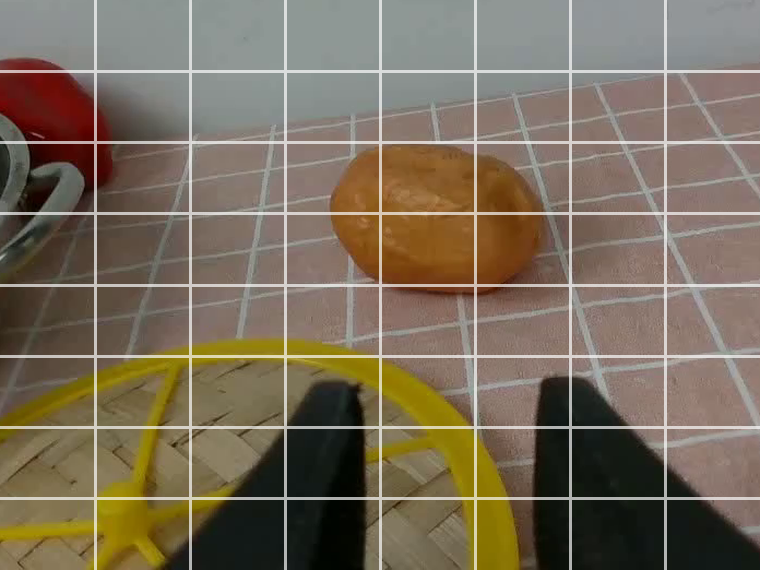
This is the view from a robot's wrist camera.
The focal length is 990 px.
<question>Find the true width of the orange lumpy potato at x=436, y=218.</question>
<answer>About 2.5 inches.</answer>
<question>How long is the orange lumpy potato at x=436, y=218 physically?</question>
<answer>About 3.7 inches.</answer>
